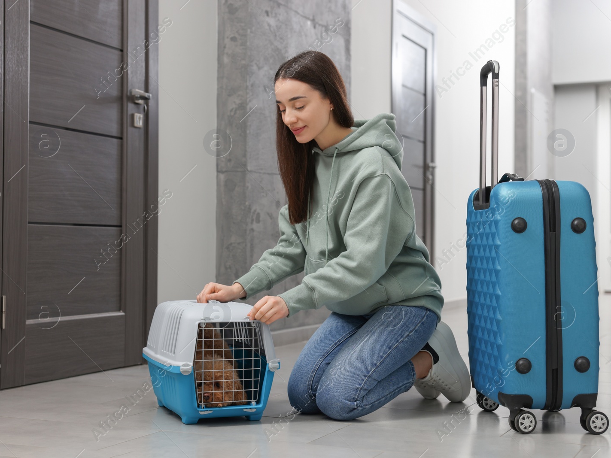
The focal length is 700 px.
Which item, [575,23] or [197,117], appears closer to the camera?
[197,117]

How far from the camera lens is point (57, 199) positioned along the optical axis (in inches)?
92.3

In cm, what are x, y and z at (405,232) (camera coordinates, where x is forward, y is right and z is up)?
(174, 25, -1)

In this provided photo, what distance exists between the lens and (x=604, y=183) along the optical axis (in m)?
7.50

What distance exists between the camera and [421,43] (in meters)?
4.90

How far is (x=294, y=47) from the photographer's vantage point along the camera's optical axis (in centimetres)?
330

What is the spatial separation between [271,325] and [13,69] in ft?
5.14

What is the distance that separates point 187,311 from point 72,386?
2.67 ft

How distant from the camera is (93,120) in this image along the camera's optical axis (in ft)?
8.16

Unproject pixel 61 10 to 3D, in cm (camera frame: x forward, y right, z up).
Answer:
(235, -82, 74)

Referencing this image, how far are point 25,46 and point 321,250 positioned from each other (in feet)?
3.91

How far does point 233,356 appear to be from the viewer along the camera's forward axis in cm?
175

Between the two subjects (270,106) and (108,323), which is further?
(270,106)

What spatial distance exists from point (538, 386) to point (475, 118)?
4.70 m

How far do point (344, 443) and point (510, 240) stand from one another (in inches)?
22.9

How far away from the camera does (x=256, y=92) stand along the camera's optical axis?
3060mm

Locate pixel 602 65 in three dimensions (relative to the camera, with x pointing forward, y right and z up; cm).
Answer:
(743, 316, 174)

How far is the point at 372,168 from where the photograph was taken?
171 centimetres

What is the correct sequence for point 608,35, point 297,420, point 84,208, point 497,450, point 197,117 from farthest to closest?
point 608,35 → point 197,117 → point 84,208 → point 297,420 → point 497,450

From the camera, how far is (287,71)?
1.77 meters

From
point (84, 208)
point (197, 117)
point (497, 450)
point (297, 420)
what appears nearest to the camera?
point (497, 450)

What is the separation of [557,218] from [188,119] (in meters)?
1.78
